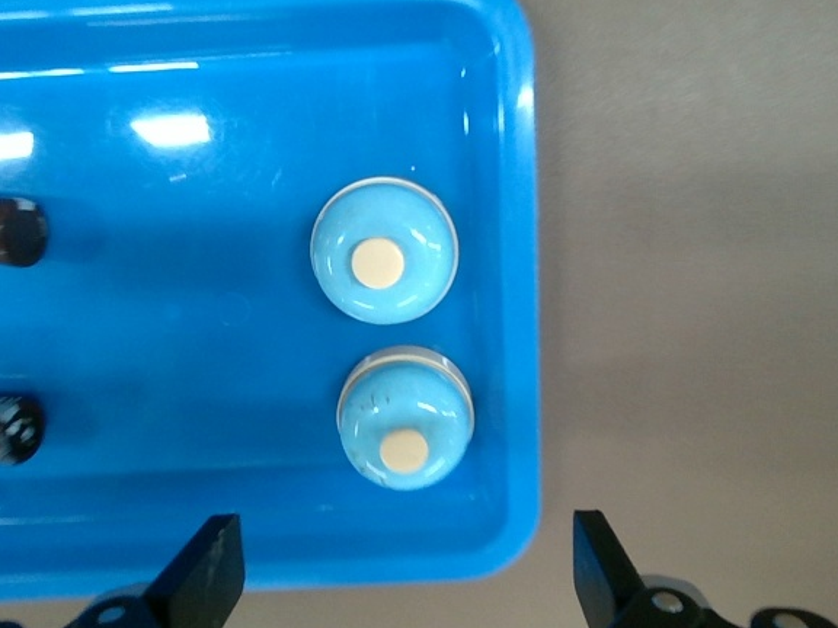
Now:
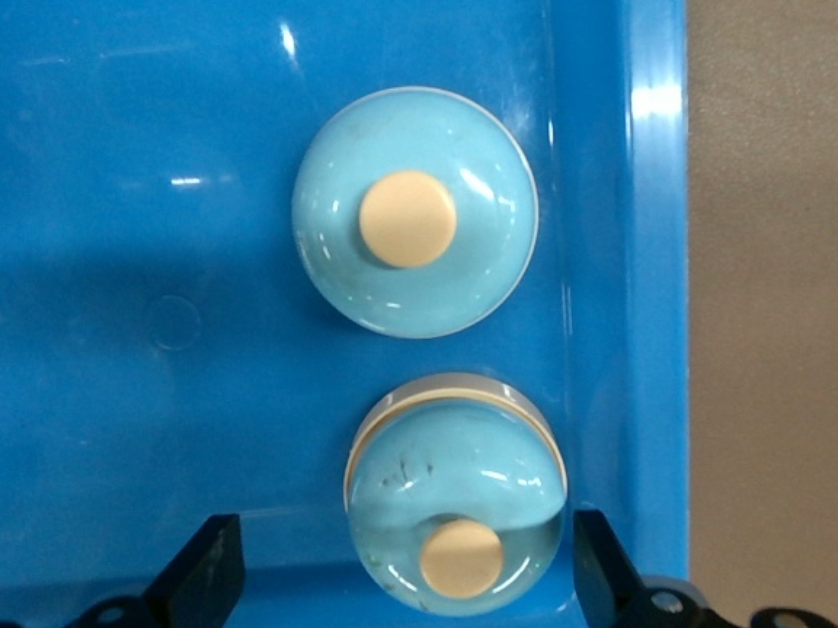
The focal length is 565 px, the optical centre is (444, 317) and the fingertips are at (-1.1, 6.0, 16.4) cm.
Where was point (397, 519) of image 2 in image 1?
[368, 429]
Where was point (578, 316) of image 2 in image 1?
[482, 311]
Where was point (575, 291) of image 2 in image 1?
[480, 296]
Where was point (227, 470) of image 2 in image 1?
[265, 402]
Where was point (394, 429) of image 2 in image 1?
[368, 378]
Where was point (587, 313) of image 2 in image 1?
[486, 310]
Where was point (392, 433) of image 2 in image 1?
[367, 380]
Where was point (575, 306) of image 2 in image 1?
[480, 304]
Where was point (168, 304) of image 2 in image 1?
[230, 297]
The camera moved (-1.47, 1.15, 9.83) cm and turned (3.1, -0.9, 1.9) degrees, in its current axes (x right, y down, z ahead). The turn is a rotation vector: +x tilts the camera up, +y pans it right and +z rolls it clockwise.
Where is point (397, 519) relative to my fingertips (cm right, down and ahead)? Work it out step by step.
Same point in image 1: (368, 429)
Lens distortion: small
Corrected for the turn = (368, 429) rotated by (-3.1, 0.9, -1.9) degrees = (380, 463)
Parallax in y = 463 - 519 = -56 px
Pixels from centre = 463 - 317 = 146 px
Depth = (focal length * move down - pixels from centre * move ahead) / parallax = (565 * 1.15 - 146 * 9.83) / (-56) = (649.75 - 1435.18) / (-56) = -785.43 / (-56) = 14.0 cm
Right of the camera = (x - centre x) * depth / focal length = (397 - 444) * 14.0 / 565 = -1.2 cm
Down from the camera = (y - centre y) * depth / focal length = (519 - 317) * 14.0 / 565 = 5.0 cm
Offset = (right, down, depth) - fingertips = (-1.2, 5.0, 14.0) - (-1.1, 6.0, 16.4) = (-0.1, -1.0, -2.4) cm
Between the fingers? maybe
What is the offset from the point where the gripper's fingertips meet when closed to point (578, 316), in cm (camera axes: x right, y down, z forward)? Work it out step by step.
Same point in image 1: (482, 311)
Lens distortion: small
Corrected for the turn = (482, 311) rotated by (-3.1, 0.9, -1.9) degrees = (491, 340)
Parallax in x = 491 - 578 = -87 px
Pixels from centre = 491 - 444 = 47 px
Depth = (focal length * move right - pixels from centre * move ahead) / parallax = (565 * (-1.47) - 47 * 9.83) / (-87) = (-830.55 - 462.01) / (-87) = -1292.56 / (-87) = 14.9 cm
Right of the camera = (x - centre x) * depth / focal length = (578 - 444) * 14.9 / 565 = 3.5 cm
Down from the camera = (y - centre y) * depth / focal length = (316 - 317) * 14.9 / 565 = 0.0 cm
Offset = (right, down, depth) - fingertips = (3.5, 0.0, 14.9) - (-1.1, 6.0, 16.4) = (4.6, -6.0, -1.5) cm
Between the fingers? no
